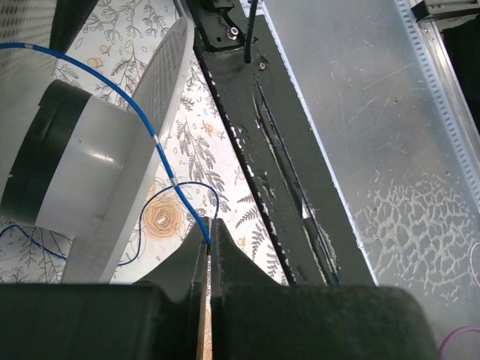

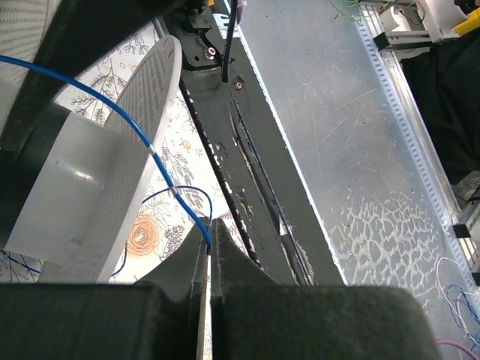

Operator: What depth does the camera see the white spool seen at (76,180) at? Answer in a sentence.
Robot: Seen from the camera, the white spool seen at (76,180) lies at a depth of 14.4 centimeters.
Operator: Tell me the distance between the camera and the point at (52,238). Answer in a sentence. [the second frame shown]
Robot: The range from the camera to the point at (52,238) is 14.4 centimeters.
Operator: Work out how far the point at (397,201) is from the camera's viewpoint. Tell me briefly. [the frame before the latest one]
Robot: The point at (397,201) is at a depth of 51.0 centimeters.
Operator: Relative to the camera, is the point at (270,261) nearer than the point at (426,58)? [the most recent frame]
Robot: Yes
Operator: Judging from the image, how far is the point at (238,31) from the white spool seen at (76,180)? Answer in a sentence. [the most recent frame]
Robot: distance from the point at (238,31) to the white spool seen at (76,180) is roughly 37.1 centimeters
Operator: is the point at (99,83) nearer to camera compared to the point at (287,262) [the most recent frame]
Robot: Yes
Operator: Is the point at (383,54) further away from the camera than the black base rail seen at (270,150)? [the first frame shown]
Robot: Yes
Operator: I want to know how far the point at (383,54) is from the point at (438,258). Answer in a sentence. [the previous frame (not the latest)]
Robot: The 3D distance between the point at (383,54) and the point at (438,258) comes to 35.2 centimeters.
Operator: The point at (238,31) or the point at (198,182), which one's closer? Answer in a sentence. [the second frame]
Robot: Between the point at (198,182) and the point at (238,31), the one more in the foreground is the point at (198,182).
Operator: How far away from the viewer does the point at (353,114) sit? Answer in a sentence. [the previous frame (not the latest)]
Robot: From the look of it, the point at (353,114) is 49.3 centimeters from the camera.
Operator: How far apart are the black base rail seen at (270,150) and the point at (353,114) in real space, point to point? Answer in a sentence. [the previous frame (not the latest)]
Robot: The 3D distance between the black base rail seen at (270,150) and the point at (353,114) comes to 17.3 centimeters.
